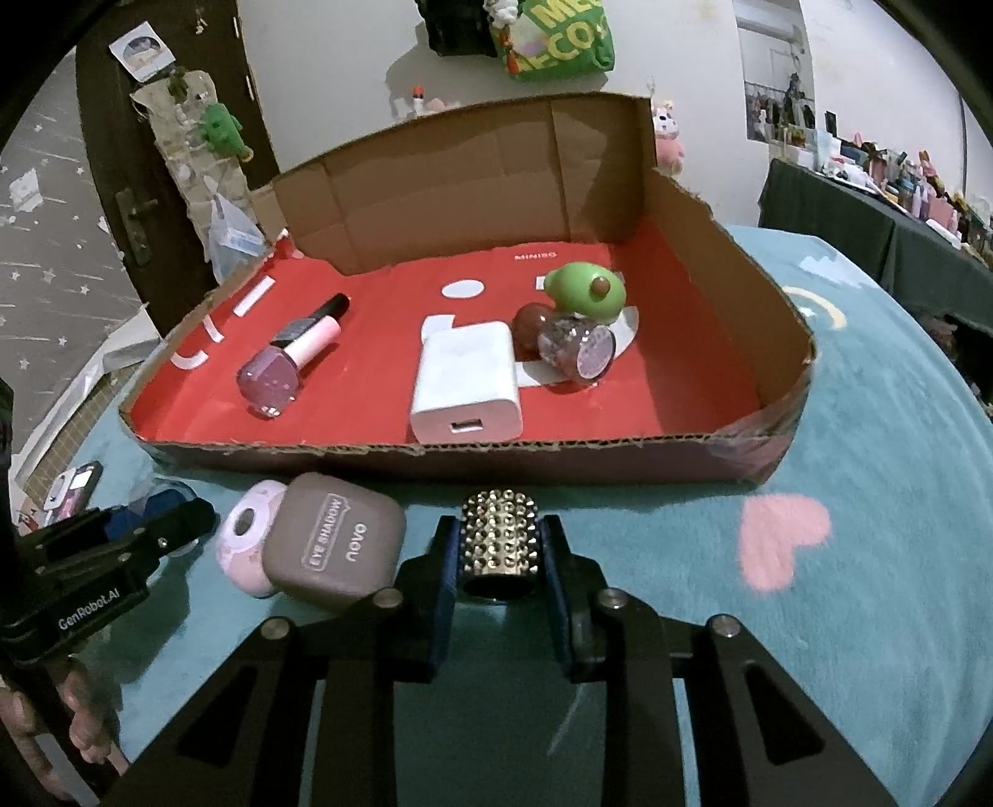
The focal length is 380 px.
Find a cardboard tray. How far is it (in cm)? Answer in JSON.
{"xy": [714, 455], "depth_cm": 10.5}
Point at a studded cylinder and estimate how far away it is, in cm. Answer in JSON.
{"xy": [498, 547], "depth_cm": 10.2}
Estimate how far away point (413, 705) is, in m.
0.097
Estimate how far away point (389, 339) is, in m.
0.240
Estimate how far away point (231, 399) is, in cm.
22.8
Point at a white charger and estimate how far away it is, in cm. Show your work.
Pixel: (465, 385)
Edge pixels: (416, 382), (517, 379)
Apparent span = √((517 − 416)² + (382 − 379)²) = 101 px
Actual span ≈ 4.4 cm
Distance = focal length × actual span / apparent span = 380 × 4.4 / 101 = 16.6 cm
